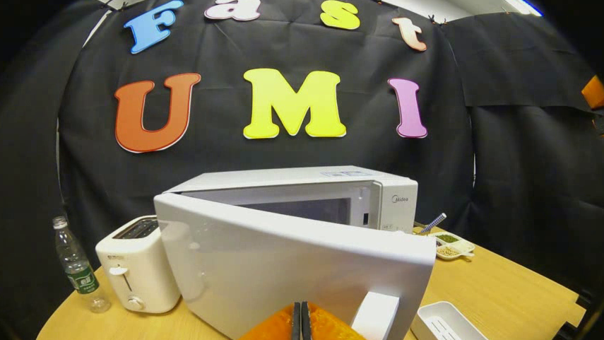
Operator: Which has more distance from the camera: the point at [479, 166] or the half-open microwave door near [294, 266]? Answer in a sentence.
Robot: The point at [479, 166] is more distant.
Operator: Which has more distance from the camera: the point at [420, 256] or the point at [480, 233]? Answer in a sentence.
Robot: The point at [480, 233] is more distant.
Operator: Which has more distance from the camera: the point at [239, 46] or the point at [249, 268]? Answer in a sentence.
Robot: The point at [239, 46] is more distant.
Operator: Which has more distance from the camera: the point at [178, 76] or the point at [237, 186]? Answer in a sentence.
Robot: The point at [178, 76] is more distant.
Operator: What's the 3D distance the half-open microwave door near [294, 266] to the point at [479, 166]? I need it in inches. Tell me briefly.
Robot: ~42.2 inches
